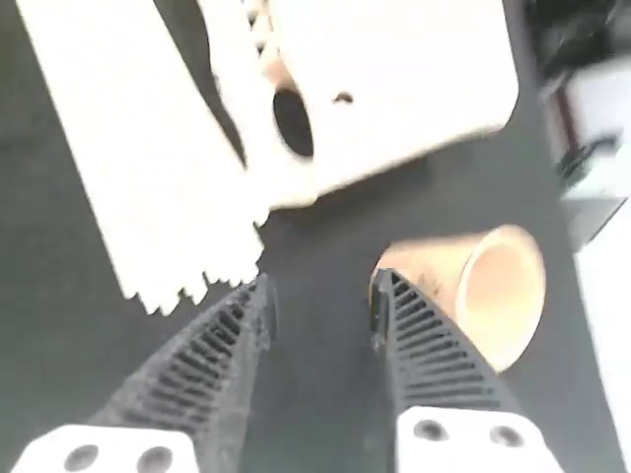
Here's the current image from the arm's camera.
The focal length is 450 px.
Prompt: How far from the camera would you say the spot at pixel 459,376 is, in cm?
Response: 9.1cm

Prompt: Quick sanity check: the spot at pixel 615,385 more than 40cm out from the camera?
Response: yes

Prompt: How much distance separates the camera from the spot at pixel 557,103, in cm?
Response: 135.3cm

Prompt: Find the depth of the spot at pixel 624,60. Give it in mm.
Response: 1173mm

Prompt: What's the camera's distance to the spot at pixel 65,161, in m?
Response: 0.213m

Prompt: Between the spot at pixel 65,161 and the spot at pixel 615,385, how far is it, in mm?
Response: 776mm

